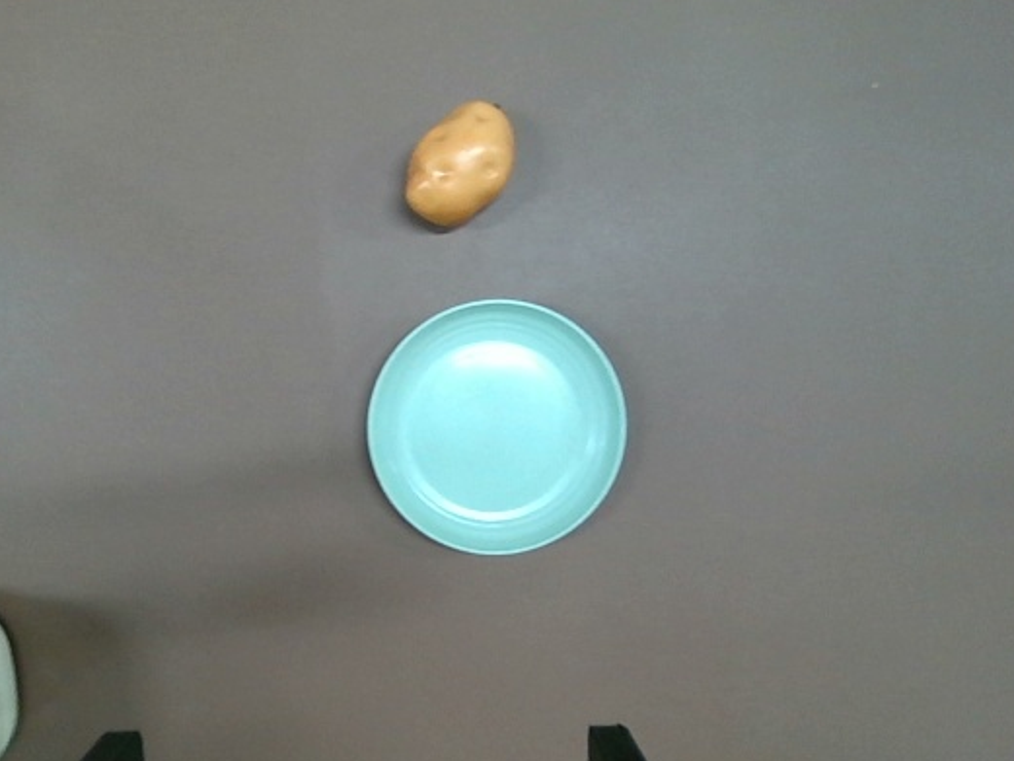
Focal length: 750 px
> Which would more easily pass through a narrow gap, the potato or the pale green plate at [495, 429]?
the potato
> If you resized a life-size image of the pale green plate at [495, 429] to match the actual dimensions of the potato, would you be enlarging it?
no
